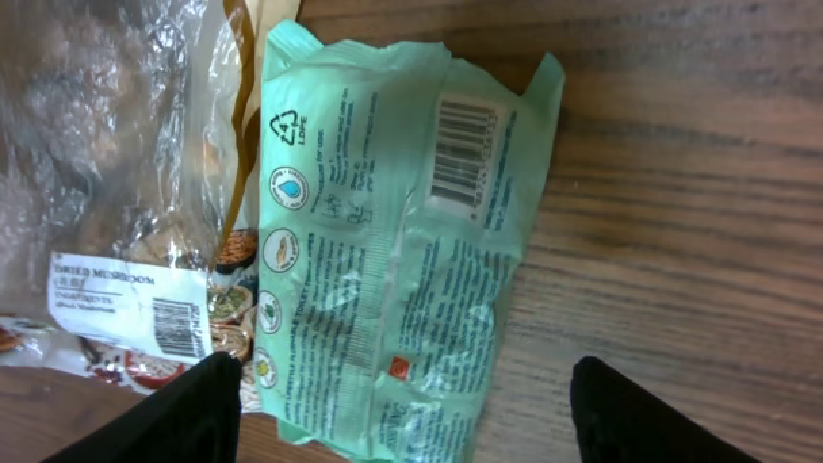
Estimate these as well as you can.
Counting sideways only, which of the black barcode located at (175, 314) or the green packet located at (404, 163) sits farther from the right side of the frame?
The black barcode.
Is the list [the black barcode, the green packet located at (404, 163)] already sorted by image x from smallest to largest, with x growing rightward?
Yes.
